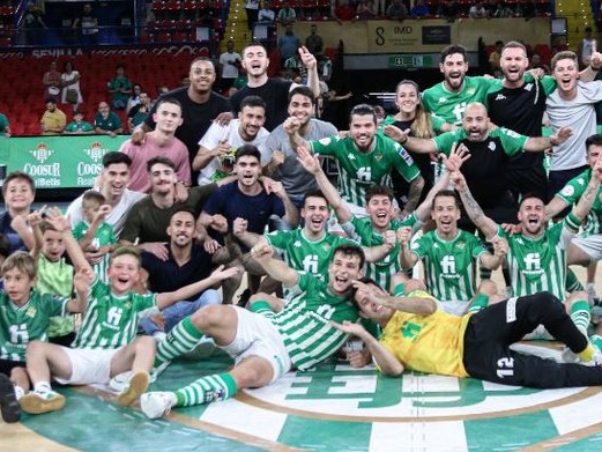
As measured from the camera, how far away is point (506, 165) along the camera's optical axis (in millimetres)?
8419

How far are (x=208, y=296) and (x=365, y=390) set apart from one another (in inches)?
67.4

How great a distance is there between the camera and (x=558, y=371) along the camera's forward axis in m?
6.32

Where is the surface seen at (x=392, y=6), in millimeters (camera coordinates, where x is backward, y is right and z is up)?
(-22655, 2006, 4827)

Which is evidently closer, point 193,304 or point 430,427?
point 430,427

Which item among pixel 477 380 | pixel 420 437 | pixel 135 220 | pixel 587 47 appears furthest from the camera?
pixel 587 47

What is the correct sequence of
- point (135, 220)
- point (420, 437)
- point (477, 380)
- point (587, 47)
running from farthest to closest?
point (587, 47) → point (135, 220) → point (477, 380) → point (420, 437)

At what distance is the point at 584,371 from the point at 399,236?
1755mm

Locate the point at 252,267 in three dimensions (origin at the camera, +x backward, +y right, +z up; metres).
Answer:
(-7.87, -0.36, -0.31)

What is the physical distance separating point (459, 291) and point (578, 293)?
871 millimetres

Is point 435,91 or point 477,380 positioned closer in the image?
point 477,380

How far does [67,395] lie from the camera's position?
662 cm

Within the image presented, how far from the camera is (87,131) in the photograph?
18744 mm

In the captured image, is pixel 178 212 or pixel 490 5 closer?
pixel 178 212

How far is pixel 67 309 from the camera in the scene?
275 inches

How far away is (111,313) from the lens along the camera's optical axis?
6.79 meters

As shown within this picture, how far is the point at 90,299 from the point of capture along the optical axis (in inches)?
270

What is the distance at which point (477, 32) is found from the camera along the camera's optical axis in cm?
2234

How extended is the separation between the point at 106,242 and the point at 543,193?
141 inches

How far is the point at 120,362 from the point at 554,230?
10.6 ft

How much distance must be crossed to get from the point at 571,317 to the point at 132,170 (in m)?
3.77

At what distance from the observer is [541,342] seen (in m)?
7.68

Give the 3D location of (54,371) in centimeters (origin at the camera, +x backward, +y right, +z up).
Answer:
(-663, -153, -91)
